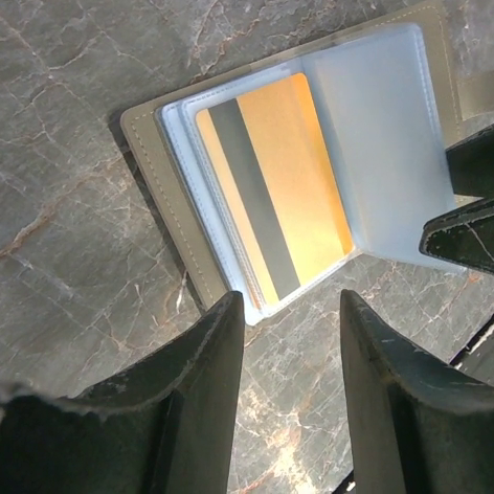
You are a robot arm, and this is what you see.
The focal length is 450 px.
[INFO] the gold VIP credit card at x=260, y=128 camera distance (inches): 7.0
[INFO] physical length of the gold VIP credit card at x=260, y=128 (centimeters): 8.4
